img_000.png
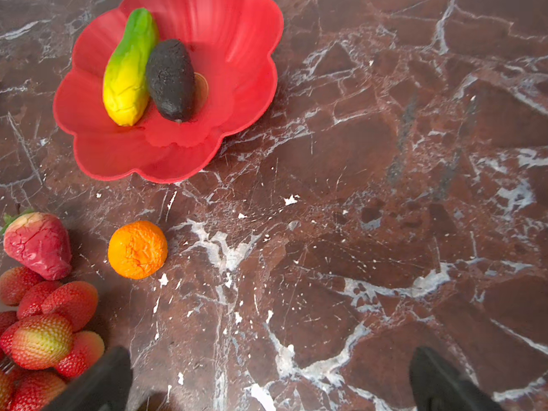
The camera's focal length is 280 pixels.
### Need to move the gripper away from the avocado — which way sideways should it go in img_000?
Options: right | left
right

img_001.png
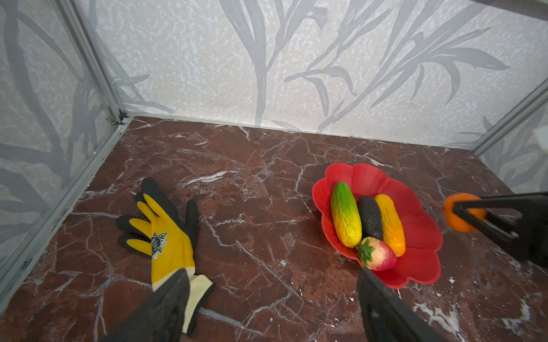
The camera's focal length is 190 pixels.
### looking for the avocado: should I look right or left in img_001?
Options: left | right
right

